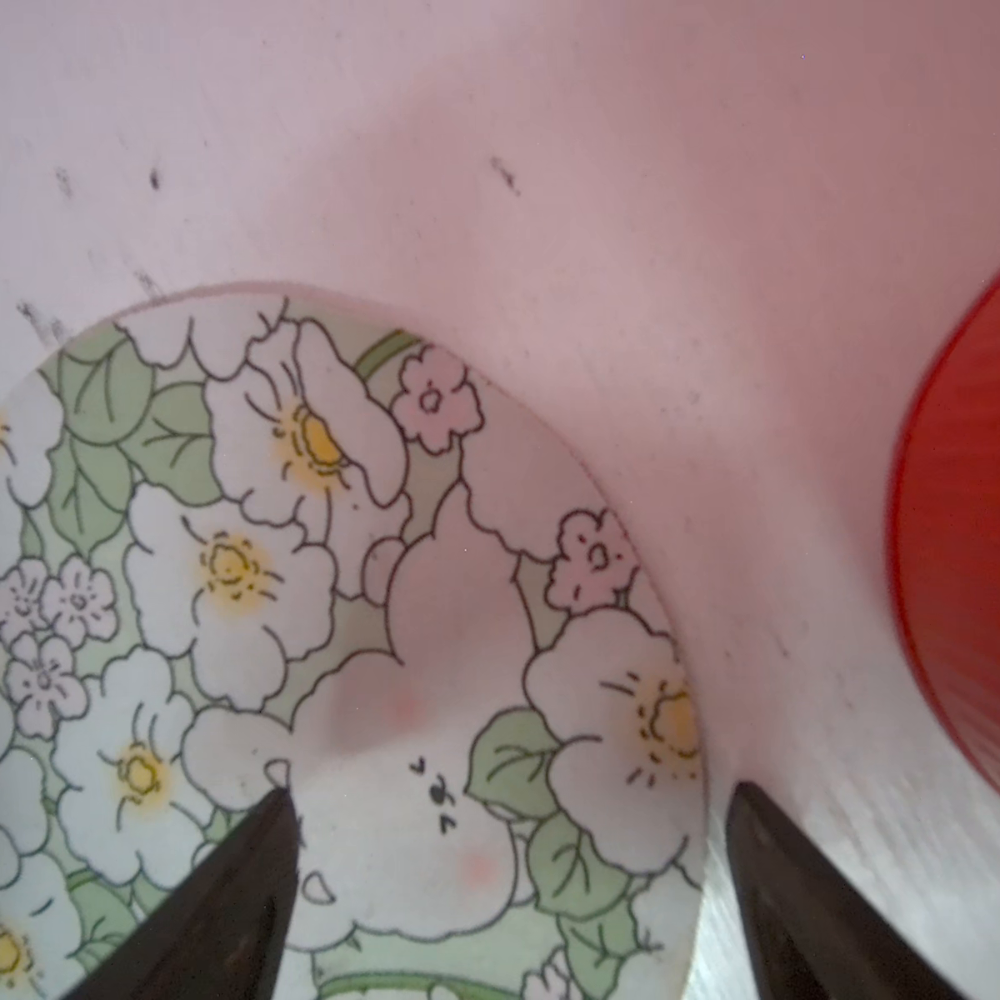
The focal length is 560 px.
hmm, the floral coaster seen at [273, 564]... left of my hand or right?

Left.

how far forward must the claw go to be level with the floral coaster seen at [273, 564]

0.032 meters.

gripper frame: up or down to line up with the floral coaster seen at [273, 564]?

Up.

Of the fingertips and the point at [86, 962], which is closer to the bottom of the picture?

The point at [86, 962].

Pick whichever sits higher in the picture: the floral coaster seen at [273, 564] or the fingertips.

The floral coaster seen at [273, 564].

